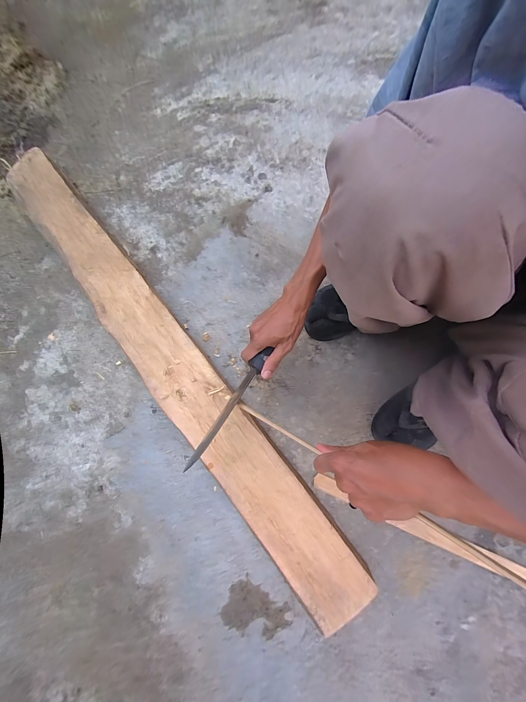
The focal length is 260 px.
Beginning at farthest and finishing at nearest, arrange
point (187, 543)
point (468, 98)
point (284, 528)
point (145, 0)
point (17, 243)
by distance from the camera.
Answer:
point (145, 0) → point (17, 243) → point (187, 543) → point (284, 528) → point (468, 98)

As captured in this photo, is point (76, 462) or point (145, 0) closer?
point (76, 462)

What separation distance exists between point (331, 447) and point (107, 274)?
0.538 m

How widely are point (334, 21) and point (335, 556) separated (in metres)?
1.270

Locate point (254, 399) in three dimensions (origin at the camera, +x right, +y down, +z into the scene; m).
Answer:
(-0.015, 0.102, 0.535)

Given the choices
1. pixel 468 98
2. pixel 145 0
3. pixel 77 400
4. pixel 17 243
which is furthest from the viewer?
pixel 145 0

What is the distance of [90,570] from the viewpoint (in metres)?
0.489

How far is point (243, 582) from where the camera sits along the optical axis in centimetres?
46.7

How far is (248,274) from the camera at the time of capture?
59.4 centimetres

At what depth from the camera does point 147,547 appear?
1.615ft

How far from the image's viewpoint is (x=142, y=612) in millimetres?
469

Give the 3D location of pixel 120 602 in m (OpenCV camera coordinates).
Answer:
(-0.258, 0.461, 0.473)

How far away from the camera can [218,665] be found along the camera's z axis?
0.443 m

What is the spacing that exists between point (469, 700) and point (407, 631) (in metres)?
0.128

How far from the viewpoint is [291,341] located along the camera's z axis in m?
0.425

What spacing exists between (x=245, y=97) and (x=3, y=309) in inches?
30.59

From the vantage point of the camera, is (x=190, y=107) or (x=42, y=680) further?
(x=190, y=107)

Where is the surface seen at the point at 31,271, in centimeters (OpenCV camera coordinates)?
(-53.0, -18.1, 62.6)

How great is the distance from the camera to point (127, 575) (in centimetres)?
48.3

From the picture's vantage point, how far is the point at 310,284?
1.320 feet

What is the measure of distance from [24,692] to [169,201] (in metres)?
0.988

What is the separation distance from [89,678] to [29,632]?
13.7 centimetres
